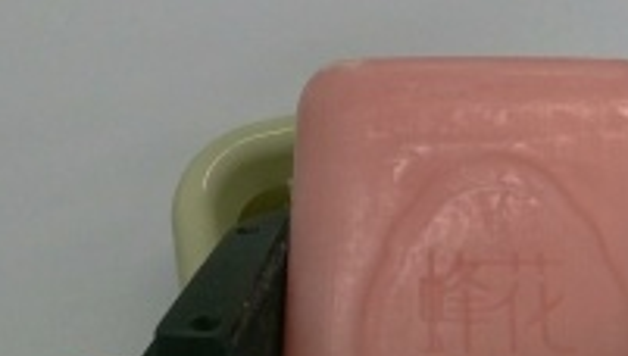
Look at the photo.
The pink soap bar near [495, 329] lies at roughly 7 cm from the camera.
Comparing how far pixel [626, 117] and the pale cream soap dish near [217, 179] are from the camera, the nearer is pixel [626, 117].
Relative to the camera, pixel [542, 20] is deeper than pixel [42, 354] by 4 cm.
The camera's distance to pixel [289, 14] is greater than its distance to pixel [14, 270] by 3 cm.
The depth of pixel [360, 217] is 8 cm.
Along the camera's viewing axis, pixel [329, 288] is 8 cm out.
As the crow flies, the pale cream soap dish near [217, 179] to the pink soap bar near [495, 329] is 8 cm.
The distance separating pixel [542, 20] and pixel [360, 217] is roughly 14 cm.
